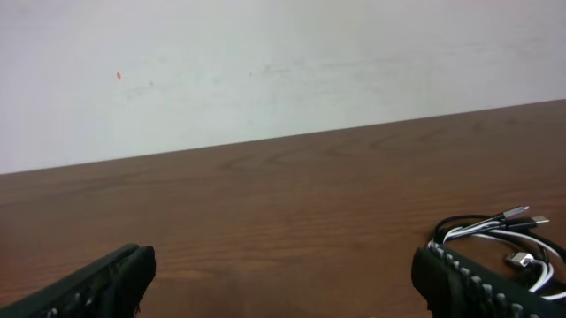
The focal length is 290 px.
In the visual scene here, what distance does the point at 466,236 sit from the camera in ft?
1.101

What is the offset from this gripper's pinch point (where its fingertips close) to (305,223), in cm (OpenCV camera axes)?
(2.8, 5.1, 28.6)

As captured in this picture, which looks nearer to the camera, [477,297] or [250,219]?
[477,297]

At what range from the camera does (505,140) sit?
54.6 centimetres

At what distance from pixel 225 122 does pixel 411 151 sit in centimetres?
37.1

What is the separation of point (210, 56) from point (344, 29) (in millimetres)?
262

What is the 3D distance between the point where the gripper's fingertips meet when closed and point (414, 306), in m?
0.236

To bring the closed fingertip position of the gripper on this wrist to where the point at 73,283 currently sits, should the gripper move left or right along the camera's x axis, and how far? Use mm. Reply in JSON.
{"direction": "left", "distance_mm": 48}

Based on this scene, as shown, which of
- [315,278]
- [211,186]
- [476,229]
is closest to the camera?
[315,278]

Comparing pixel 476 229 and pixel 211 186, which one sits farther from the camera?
pixel 211 186

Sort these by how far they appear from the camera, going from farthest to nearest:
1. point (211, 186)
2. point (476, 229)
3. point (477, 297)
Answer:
point (211, 186), point (476, 229), point (477, 297)

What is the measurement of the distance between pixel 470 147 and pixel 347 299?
1.353ft

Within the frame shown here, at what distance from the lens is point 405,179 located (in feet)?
1.484

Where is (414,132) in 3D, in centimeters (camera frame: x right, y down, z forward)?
(27.4, -5.8, 60.8)

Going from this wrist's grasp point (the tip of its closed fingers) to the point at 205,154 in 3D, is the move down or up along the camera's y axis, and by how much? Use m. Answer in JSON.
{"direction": "up", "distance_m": 0.044}

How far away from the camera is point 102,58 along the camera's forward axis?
0.509m

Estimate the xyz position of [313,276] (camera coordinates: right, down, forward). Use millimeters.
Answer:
(30, 125, 307)

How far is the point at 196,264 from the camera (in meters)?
0.332

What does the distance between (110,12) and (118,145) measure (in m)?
0.246

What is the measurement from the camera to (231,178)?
0.493 metres

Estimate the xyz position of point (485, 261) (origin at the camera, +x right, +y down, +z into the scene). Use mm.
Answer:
(215, 110, 305)

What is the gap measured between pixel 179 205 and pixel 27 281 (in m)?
0.187

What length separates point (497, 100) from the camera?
691 mm

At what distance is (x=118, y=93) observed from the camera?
0.538 m

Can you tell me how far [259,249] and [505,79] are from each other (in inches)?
27.68

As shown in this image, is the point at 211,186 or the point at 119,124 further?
the point at 119,124

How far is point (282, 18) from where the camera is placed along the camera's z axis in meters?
0.529
